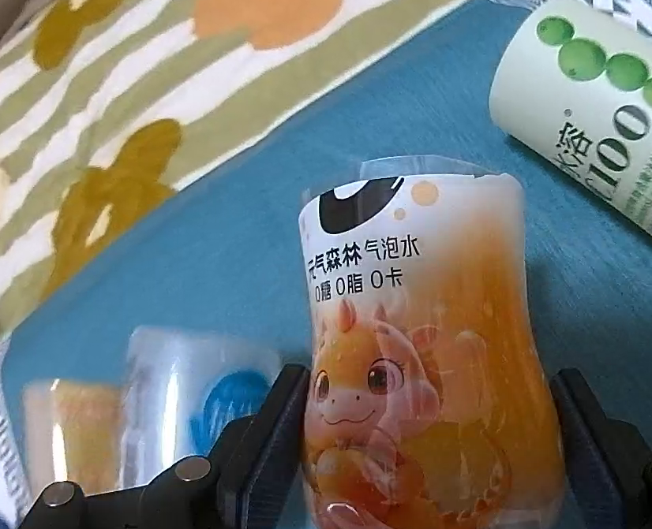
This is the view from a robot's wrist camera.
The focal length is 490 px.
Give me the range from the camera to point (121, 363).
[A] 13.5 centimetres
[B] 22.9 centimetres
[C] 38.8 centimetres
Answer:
[B]
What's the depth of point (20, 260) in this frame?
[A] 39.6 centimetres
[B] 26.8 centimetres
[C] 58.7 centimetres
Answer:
[C]
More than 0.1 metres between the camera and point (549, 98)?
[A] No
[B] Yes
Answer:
[B]
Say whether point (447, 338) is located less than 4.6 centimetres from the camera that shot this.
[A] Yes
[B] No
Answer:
[B]
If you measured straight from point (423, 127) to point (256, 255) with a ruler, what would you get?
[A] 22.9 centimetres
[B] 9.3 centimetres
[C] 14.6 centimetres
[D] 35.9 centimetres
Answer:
[B]
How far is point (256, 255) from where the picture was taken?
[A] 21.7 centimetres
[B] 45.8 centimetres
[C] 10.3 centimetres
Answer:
[A]
